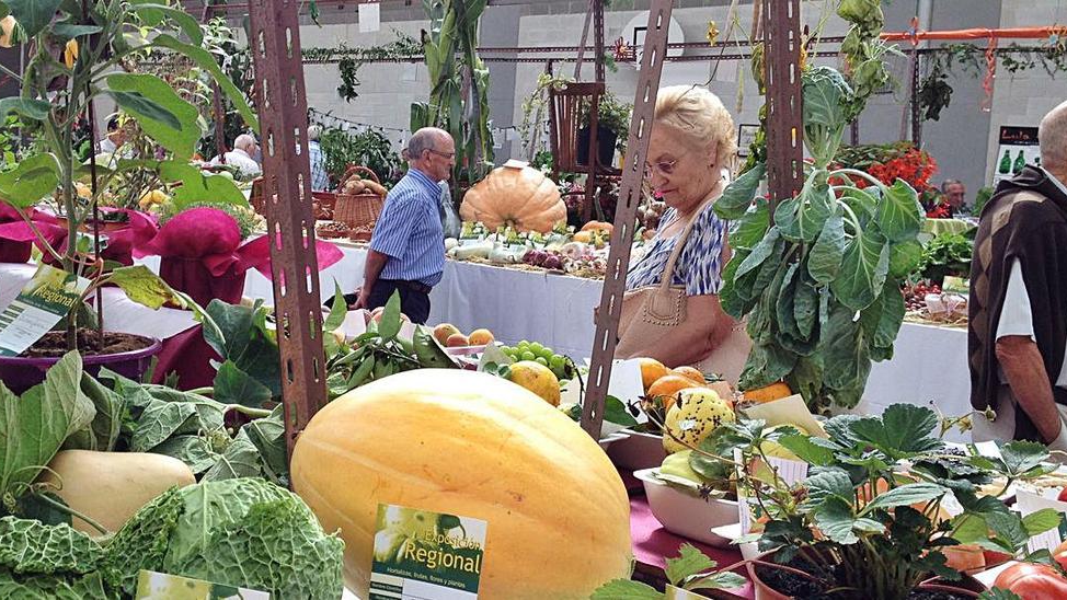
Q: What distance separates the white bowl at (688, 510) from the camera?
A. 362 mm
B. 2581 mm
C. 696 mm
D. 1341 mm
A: B. 2581 mm
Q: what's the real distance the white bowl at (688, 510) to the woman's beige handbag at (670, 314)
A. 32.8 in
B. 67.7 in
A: B. 67.7 in
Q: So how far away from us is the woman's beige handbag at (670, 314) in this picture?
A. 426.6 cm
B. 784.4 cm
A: A. 426.6 cm
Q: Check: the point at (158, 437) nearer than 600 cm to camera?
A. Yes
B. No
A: A. Yes
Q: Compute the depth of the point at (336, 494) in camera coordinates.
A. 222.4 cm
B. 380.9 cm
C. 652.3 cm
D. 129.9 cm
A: A. 222.4 cm
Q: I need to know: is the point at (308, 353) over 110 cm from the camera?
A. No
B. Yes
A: B. Yes
